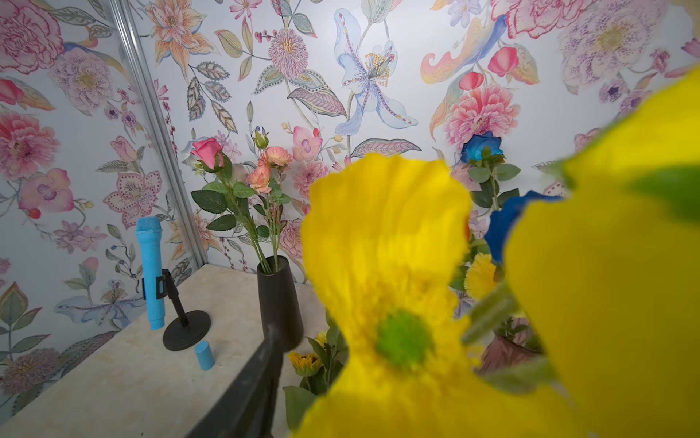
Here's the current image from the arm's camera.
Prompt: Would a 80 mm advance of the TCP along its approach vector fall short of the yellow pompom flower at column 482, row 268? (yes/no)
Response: Yes.

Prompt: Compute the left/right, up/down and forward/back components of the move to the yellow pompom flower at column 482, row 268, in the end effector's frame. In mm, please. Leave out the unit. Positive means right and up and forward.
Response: (172, -107, 179)

